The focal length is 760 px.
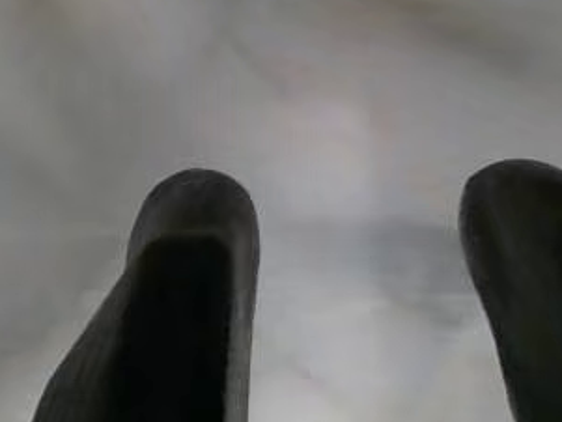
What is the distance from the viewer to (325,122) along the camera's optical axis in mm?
652

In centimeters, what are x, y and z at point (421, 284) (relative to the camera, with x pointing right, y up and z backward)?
(12.0, -6.2, -65.6)

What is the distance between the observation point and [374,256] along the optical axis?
654mm

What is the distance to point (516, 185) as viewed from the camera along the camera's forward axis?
0.095 metres

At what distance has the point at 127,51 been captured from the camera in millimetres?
643

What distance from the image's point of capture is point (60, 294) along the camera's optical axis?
0.640 meters

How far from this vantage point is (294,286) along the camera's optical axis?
0.652 meters

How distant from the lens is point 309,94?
651 mm

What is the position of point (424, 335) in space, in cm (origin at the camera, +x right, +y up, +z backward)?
(12.3, -10.5, -65.6)

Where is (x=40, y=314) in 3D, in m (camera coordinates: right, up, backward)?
(-0.204, -0.087, -0.639)

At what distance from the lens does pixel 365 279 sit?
2.146 ft

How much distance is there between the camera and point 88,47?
641 mm
